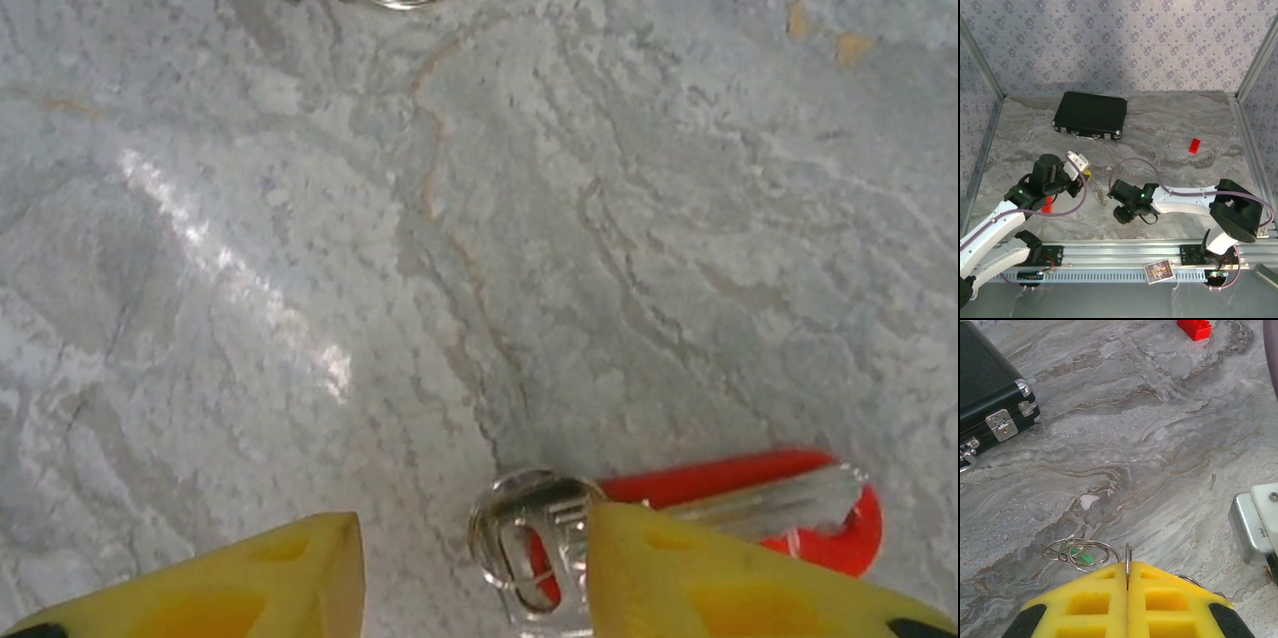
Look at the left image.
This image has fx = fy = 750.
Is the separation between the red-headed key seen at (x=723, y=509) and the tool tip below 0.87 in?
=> nope
